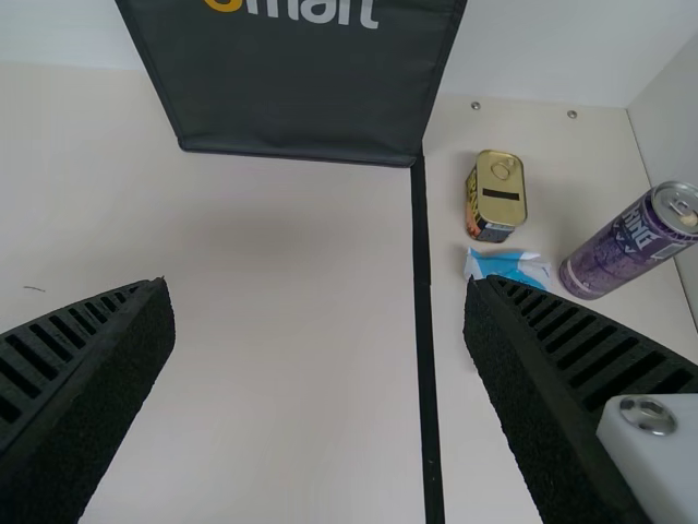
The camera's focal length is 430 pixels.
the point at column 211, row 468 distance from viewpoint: 380 millimetres
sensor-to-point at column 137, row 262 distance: 459 millimetres
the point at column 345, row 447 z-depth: 396 millimetres
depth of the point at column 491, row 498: 387 millimetres
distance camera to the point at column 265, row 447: 391 millimetres
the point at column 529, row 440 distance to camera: 77 millimetres
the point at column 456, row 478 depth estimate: 392 millimetres
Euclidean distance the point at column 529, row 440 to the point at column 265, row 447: 360 millimetres
